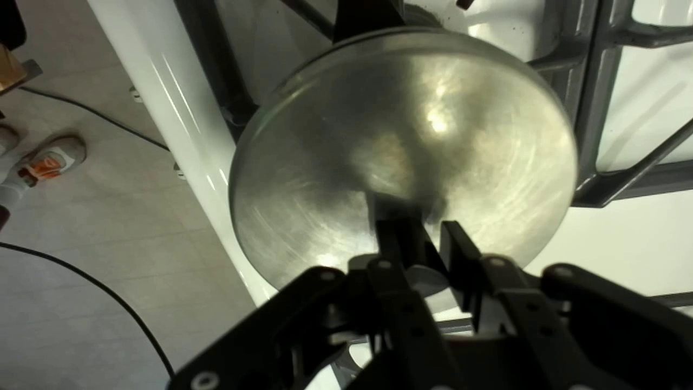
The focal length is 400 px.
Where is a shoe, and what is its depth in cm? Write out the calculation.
Pixel: (58, 156)
Endpoints: (44, 144), (59, 175)
Size in pixels = sqrt((59 - 44)^2 + (175 - 144)^2) = 34 px
Actual size ≈ 10.8 cm
Depth = focal length * actual size / size in pixels = 400 * 10.8 / 34 = 127.1 cm
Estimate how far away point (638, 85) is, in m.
0.280
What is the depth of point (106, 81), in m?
1.224
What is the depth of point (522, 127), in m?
0.142
